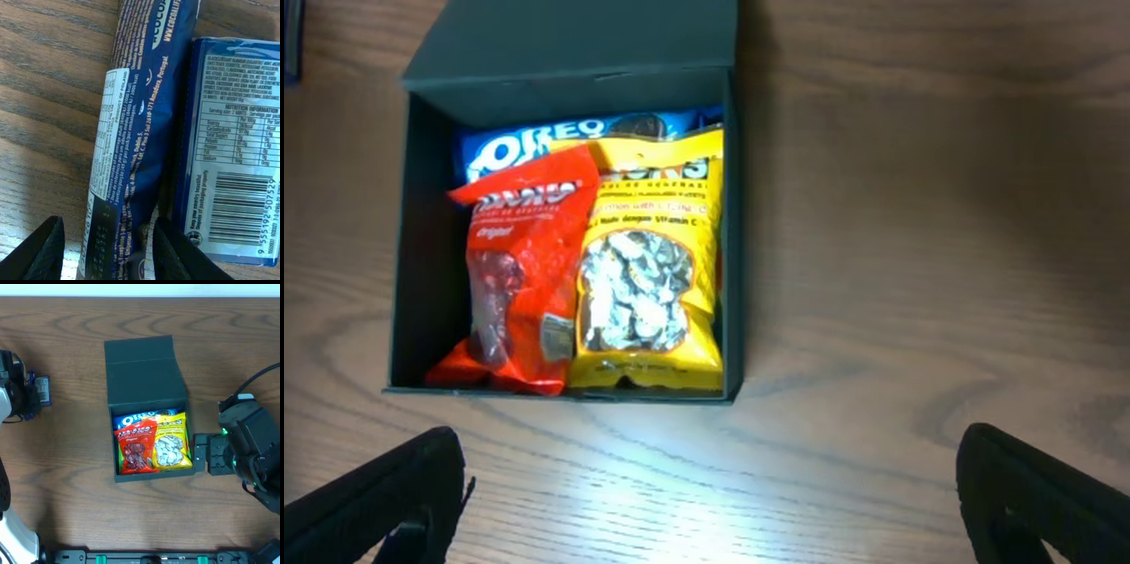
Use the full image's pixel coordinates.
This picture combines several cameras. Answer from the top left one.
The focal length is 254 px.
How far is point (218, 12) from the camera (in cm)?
10.4
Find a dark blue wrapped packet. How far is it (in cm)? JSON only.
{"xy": [133, 140], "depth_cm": 8.2}
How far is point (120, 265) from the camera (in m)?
0.083
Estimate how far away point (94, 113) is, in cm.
10.8
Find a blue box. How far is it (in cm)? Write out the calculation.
Position in the image: (242, 140)
Edges: (224, 261), (253, 40)
Size in the image = √((253 - 224)² + (261 - 40)²) = 223 px
Actual size ≈ 7.7 cm
Depth = focal length · actual size / size in the image = 254 · 7.7 / 223 = 8.8 cm
